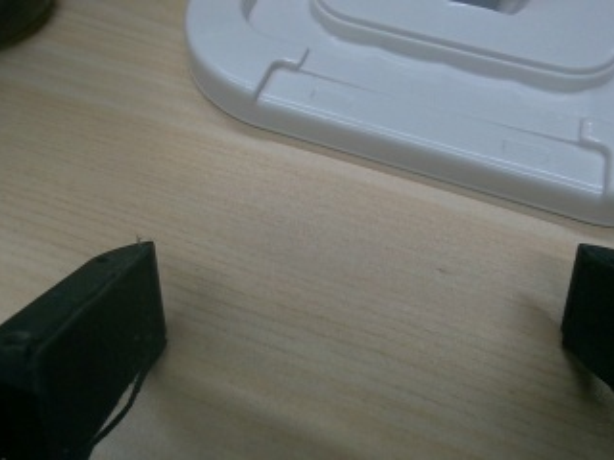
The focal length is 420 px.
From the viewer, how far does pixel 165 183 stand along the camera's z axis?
117 mm

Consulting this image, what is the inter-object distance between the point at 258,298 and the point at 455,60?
0.09 m

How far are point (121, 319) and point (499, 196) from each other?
0.311 feet

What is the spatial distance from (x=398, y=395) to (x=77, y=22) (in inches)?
6.29

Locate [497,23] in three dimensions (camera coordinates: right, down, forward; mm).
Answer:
(58, -63, 123)

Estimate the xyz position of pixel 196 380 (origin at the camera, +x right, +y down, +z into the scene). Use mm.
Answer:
(-24, 33, 93)

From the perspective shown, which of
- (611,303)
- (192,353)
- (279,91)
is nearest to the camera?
(611,303)

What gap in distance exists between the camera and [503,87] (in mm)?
121

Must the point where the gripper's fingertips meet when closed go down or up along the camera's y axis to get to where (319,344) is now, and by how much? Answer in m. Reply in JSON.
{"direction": "down", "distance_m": 0.020}

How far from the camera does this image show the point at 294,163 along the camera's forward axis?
11.8 centimetres

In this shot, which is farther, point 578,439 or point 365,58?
point 365,58

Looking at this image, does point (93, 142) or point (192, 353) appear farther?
point (93, 142)

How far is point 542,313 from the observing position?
0.315 feet

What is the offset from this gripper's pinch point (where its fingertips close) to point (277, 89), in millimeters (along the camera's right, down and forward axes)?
(-22, -46, 4)

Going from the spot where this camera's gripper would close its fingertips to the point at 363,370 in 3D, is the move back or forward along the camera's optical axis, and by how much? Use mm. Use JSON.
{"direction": "back", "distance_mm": 20}

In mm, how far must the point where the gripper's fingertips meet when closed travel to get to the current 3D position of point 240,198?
35

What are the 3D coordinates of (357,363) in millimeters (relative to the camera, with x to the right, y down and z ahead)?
(11, 30, 93)

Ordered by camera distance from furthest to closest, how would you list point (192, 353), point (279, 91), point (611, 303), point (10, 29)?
1. point (10, 29)
2. point (279, 91)
3. point (192, 353)
4. point (611, 303)

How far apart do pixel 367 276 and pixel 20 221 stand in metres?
0.09

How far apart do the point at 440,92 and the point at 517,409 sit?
0.09 meters

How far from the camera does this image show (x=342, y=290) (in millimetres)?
101

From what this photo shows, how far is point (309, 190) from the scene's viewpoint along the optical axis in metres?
0.11

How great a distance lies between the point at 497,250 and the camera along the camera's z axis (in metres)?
0.10

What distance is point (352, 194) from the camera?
113mm

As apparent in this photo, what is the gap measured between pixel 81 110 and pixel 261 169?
0.200ft

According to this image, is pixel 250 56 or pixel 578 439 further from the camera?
pixel 250 56

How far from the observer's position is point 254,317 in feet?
0.32
